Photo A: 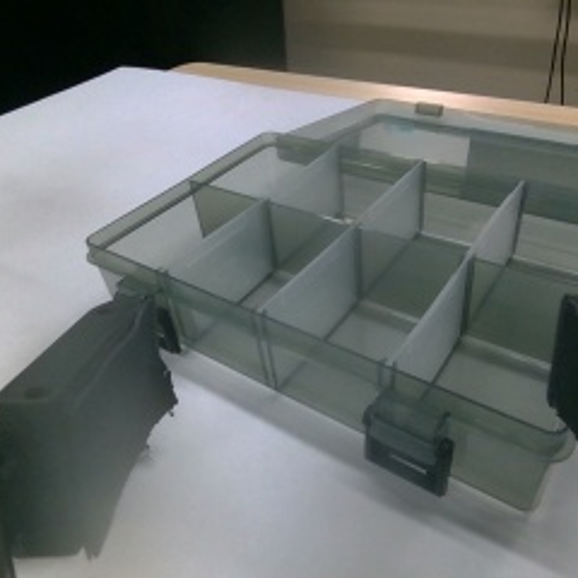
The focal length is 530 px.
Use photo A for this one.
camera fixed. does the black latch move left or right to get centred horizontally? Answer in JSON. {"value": "left"}
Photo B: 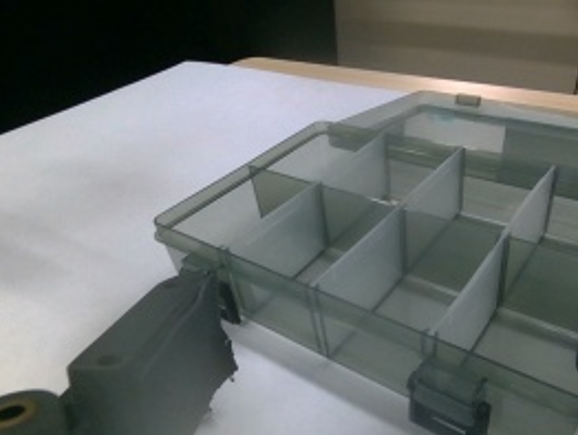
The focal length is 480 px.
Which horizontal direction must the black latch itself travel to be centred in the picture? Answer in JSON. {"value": "left"}
